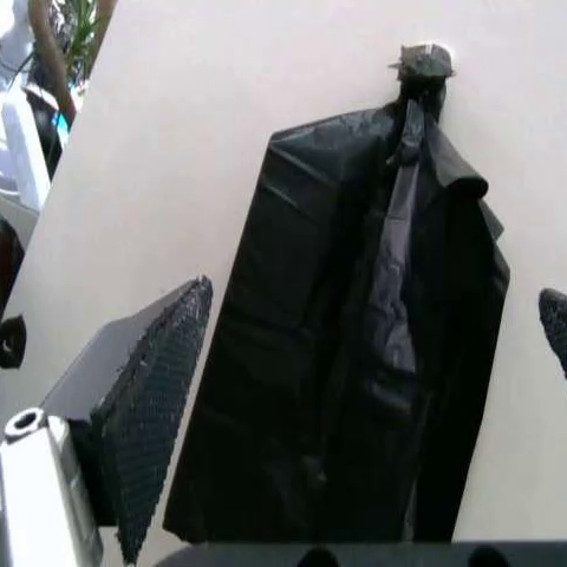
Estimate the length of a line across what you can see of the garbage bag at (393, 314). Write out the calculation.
Physical span ≈ 27.7 cm
Endpoints: (232, 273), (495, 340)
Apparent span = √((495 - 232)² + (340 - 273)²) = 271 px
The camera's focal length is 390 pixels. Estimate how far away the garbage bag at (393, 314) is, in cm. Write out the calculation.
Depth = focal length · physical span / apparent span = 390 · 27.7 / 271 = 39.9 cm
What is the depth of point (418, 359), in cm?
40.2
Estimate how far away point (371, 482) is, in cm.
40.0
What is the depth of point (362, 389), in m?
0.420
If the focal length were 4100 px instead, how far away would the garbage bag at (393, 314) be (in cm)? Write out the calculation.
Depth = focal length · physical span / apparent span = 4100 · 27.7 / 271 = 419.1 cm
